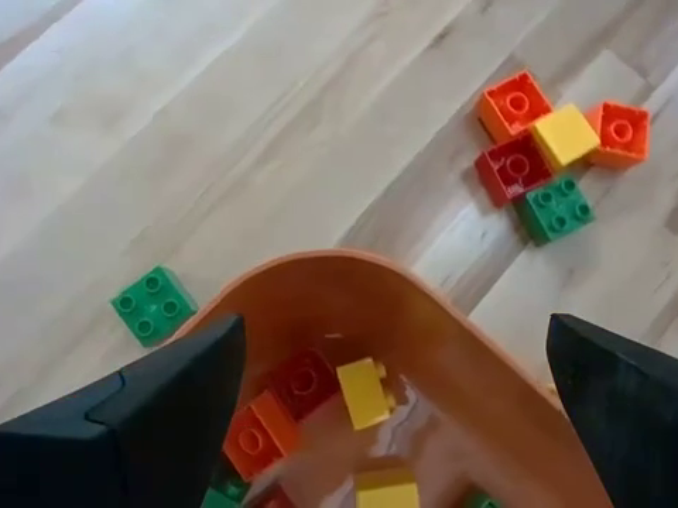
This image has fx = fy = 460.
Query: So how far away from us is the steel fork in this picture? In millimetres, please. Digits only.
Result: Not visible
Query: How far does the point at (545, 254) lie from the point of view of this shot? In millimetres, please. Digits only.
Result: 275
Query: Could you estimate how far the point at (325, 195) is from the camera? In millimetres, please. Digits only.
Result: 278
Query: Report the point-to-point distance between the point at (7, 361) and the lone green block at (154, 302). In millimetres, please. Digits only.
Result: 93
